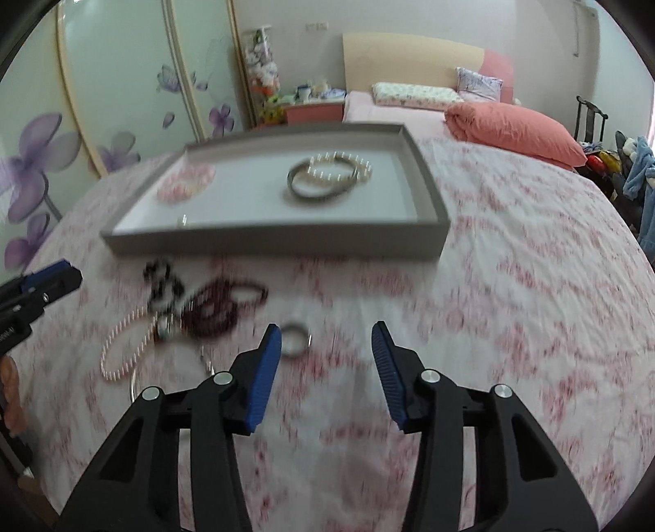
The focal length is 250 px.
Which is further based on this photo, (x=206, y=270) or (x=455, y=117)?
(x=455, y=117)

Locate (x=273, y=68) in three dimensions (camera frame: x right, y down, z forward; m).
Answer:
(-0.427, -1.568, 1.519)

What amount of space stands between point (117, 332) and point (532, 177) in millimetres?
498

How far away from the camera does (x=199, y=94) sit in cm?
120.1

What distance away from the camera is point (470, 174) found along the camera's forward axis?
0.809 feet

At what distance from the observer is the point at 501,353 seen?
117 mm

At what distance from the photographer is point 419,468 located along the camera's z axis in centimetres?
4.5

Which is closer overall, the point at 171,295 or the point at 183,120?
the point at 171,295

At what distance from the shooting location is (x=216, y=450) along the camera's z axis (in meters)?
0.05

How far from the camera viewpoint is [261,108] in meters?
1.80

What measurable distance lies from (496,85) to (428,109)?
2.706ft

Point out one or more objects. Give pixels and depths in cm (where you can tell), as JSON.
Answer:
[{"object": "grey tray", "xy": [270, 242], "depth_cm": 16.8}, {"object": "pink bead bracelet", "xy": [186, 185]}, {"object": "pink-patterned cloth", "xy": [512, 287], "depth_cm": 14.6}, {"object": "coral quilt", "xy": [512, 127], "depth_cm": 73.8}, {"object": "silver ring", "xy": [295, 340]}, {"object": "pearl strand", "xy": [123, 346]}]

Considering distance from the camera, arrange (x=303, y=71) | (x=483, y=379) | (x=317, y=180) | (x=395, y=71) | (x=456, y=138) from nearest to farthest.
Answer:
1. (x=483, y=379)
2. (x=317, y=180)
3. (x=456, y=138)
4. (x=395, y=71)
5. (x=303, y=71)

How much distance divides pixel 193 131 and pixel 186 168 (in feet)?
4.47

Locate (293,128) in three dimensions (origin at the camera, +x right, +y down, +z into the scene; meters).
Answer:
(-0.044, -0.181, 0.297)

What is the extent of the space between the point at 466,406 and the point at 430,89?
204.4 cm

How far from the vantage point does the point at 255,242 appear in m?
0.17

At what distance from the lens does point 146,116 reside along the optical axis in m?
0.86
